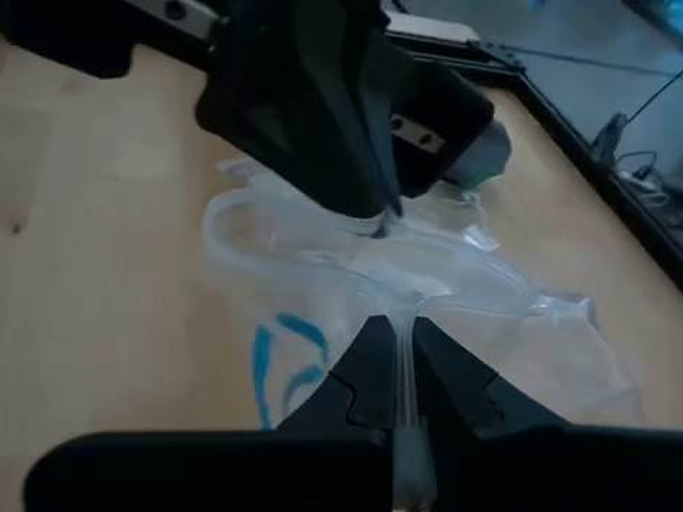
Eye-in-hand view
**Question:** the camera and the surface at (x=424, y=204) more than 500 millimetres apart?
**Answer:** no

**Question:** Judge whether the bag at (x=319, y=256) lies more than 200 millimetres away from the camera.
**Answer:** yes

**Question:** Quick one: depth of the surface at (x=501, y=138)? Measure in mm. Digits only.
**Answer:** 367

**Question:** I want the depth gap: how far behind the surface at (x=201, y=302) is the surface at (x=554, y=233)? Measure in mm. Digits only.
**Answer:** 127

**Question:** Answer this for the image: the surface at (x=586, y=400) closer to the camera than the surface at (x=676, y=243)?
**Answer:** yes

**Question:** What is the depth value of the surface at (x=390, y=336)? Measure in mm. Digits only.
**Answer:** 91

